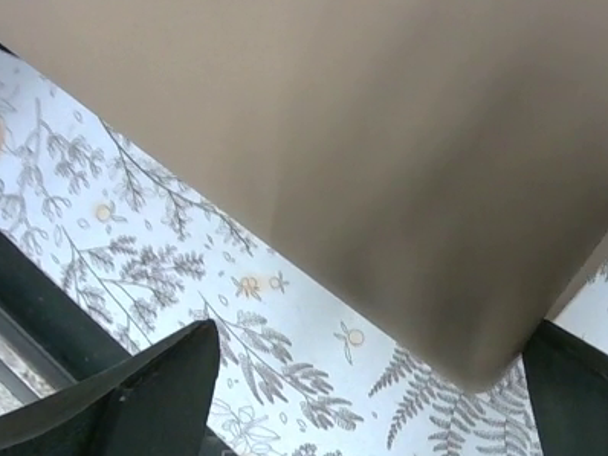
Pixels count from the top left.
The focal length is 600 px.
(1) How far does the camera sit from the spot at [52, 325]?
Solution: 37 cm
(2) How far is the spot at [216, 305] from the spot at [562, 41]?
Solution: 25 cm
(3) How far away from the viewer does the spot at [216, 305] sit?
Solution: 33 cm
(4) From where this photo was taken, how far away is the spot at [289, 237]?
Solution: 15 cm
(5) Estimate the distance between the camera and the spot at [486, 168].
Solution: 12 cm
